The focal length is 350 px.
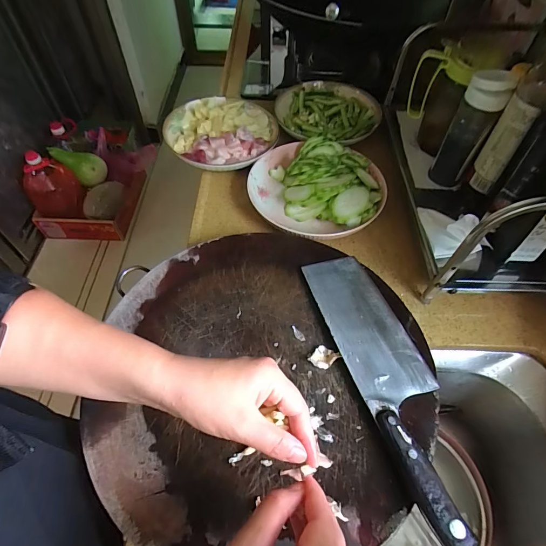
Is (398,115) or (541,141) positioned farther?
(398,115)

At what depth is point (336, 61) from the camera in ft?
2.778

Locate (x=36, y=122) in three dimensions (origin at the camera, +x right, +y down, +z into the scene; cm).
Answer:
(-94.9, -60.5, 142.2)

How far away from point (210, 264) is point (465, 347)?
335 mm

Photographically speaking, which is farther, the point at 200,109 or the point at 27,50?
the point at 27,50

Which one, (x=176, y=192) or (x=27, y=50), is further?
(x=176, y=192)

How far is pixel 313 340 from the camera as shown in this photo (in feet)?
1.295

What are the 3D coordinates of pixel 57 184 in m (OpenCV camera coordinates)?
(-0.785, -0.322, 1.295)

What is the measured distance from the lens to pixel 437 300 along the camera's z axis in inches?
18.47

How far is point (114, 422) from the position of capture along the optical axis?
0.339 metres

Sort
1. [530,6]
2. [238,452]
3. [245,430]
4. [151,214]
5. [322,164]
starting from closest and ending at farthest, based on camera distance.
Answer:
[245,430], [238,452], [322,164], [530,6], [151,214]

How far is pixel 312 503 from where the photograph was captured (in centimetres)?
23.0

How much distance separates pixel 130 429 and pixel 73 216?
4.067 feet

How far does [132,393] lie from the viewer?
25.0 cm

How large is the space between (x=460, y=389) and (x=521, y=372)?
8.1 cm

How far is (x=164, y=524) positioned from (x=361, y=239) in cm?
41.4

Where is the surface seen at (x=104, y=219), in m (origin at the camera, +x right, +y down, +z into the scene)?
(-0.647, -0.204, 1.360)

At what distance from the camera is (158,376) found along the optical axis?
23.8cm

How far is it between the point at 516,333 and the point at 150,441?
1.458 feet

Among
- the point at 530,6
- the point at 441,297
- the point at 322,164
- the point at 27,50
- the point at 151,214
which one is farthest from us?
the point at 151,214

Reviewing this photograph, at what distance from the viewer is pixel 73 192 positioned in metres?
1.309

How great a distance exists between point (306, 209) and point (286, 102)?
0.957 ft

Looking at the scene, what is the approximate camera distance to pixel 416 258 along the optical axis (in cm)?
50.1
